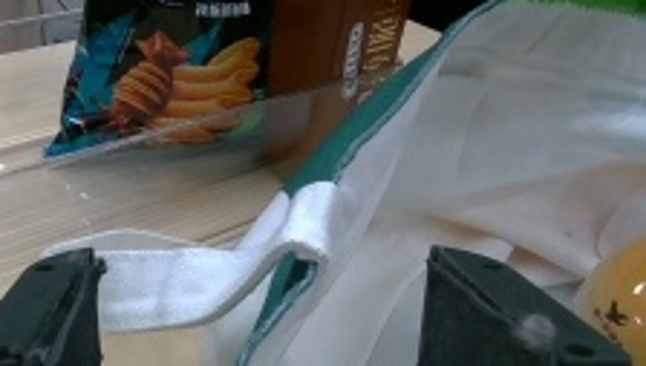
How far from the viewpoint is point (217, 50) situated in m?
0.345

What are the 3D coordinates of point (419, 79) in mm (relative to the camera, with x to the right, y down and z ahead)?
(27, -30, 195)

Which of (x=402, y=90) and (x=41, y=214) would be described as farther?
(x=41, y=214)

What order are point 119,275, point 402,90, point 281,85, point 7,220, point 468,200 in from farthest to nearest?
point 281,85
point 468,200
point 7,220
point 402,90
point 119,275

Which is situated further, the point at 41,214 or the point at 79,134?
the point at 79,134

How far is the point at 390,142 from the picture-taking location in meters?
0.188

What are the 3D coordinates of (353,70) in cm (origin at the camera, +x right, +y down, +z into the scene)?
(1.4, -5.9, 34.8)

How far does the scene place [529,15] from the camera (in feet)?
0.828

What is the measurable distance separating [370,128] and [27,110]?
0.322 m

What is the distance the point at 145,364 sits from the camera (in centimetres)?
25.8

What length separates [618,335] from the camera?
143 mm

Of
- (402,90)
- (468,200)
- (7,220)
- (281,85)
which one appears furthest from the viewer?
(281,85)

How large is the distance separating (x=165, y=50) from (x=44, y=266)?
0.263 m

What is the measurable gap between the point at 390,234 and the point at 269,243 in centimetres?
17.8

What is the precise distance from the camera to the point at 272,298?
0.165 metres

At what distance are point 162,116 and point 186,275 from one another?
0.221 m

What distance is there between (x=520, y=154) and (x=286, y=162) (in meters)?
0.139

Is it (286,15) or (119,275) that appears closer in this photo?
(119,275)

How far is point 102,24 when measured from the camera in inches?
13.37

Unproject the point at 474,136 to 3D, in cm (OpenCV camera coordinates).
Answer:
(6.4, -1.9, 29.0)

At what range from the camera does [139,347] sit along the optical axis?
26.4 centimetres

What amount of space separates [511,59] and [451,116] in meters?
0.031

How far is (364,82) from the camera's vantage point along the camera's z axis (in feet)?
1.167
